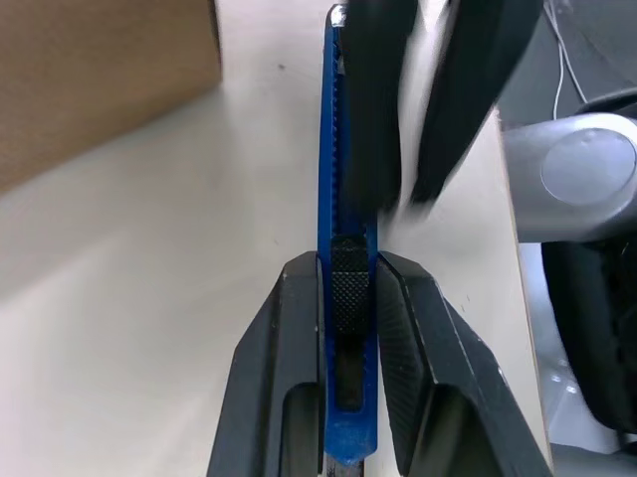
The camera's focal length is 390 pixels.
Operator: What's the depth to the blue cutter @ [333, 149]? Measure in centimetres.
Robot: Depth: 10.7 centimetres.
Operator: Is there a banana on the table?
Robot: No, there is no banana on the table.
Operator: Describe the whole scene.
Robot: A dark gripper holds a blue box cutter above a pale tabletop, while another pair of blurry dark fingers reaches in from the top. Something brown that looks like cardboard is at the upper left. Part of a grey and black machine and some cables are visible past the table edge on the right.
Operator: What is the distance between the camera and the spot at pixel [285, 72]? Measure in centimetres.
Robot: I'd say 13.3 centimetres.
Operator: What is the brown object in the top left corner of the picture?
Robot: Part of what looks like a cardboard box.
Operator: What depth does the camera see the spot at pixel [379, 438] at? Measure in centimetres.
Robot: The spot at pixel [379, 438] sits about 9.6 centimetres away.
